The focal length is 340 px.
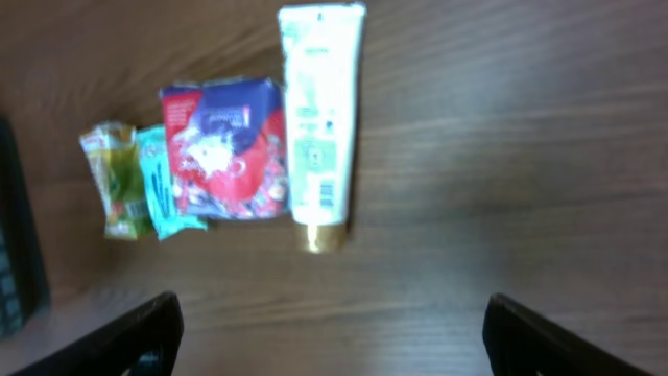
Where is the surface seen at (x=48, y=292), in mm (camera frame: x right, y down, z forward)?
(-463, 175, 549)

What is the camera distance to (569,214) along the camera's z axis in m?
0.255

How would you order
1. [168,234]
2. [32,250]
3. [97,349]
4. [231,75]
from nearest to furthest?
[97,349] < [231,75] < [168,234] < [32,250]

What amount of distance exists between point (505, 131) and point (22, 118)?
2.133 ft

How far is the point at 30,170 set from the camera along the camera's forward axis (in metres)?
0.517

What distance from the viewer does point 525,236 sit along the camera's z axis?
10.60 inches

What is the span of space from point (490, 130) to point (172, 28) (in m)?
0.344

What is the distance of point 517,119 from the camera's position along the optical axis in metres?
0.259

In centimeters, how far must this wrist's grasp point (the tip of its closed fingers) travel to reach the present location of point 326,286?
26.1

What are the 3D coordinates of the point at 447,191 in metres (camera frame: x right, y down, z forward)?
(0.099, 0.005, 0.287)

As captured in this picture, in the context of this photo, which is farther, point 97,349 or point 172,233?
point 172,233

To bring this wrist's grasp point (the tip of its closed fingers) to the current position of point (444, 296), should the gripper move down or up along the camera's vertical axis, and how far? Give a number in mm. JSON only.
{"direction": "down", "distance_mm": 63}

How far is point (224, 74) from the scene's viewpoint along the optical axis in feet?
1.164

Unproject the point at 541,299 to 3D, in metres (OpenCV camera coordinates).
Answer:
(0.170, 0.091, 0.272)

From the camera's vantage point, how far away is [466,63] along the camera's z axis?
26.7cm

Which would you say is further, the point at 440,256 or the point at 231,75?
the point at 231,75

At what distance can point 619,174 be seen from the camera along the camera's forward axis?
240mm

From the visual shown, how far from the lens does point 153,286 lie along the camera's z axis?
448 mm

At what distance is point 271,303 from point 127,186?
0.217 meters

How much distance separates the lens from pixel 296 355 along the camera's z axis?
1.232 feet

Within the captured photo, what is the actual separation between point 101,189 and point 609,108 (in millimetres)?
485

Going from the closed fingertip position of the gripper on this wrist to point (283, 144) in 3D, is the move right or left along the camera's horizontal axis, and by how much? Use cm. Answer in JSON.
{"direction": "left", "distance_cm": 4.1}

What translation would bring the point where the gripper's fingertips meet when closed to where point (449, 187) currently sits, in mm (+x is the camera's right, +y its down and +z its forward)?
(100, -34, 191)

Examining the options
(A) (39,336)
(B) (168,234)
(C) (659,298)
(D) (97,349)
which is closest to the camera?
(D) (97,349)

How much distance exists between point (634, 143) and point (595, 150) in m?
0.022

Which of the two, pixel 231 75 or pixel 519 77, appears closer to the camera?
pixel 519 77

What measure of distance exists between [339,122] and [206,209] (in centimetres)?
15.2
